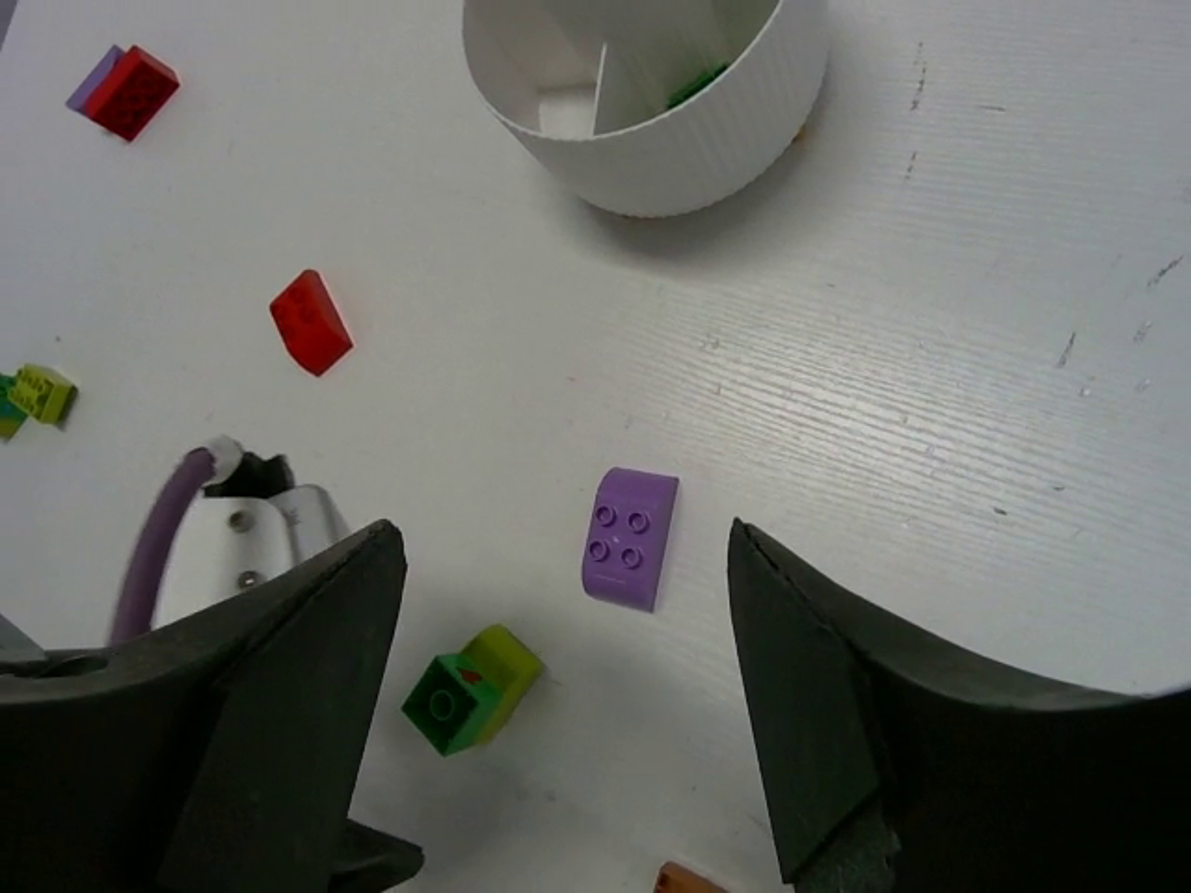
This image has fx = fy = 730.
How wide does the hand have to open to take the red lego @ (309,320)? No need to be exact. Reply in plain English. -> It's about 0.04 meters across.
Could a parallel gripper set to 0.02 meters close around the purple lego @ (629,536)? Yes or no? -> No.
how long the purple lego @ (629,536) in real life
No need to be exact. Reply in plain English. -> It comes to about 0.06 meters.
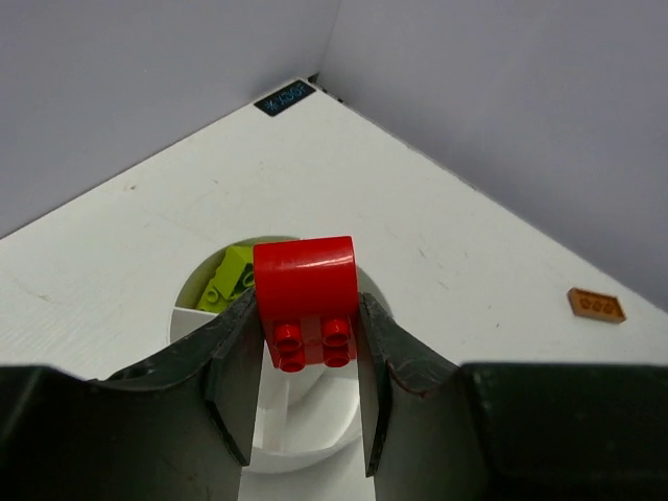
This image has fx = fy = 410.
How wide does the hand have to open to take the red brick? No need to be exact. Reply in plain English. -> It's about 0.03 meters across.
